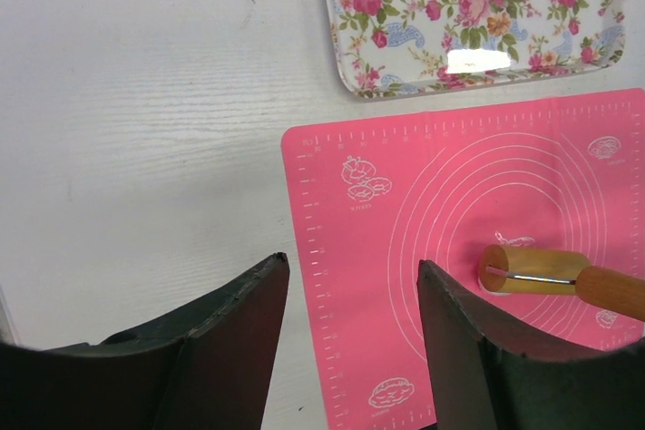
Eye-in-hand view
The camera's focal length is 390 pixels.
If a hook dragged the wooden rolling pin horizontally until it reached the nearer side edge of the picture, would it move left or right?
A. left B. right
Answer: B
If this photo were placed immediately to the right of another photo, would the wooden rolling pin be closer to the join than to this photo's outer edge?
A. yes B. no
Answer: B
